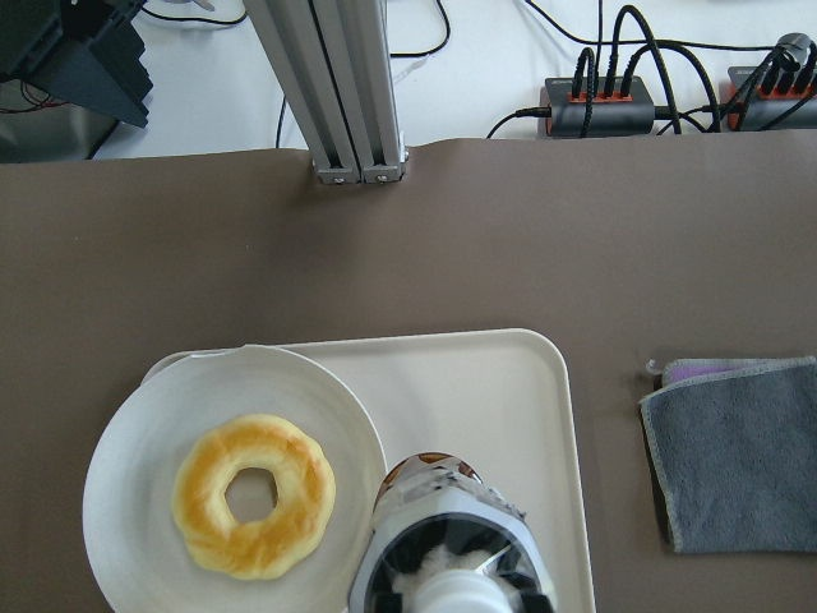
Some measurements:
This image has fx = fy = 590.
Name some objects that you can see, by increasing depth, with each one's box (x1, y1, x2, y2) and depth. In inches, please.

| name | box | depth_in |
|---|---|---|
| aluminum profile post | [245, 0, 406, 184] | 12.3 |
| ring-shaped bread | [172, 414, 336, 580] | 14.8 |
| white round plate | [83, 346, 386, 613] | 15.5 |
| gray cloth | [641, 356, 817, 553] | 15.8 |
| purple cloth | [663, 359, 781, 387] | 16.2 |
| beige rectangular tray | [283, 329, 595, 613] | 16.6 |

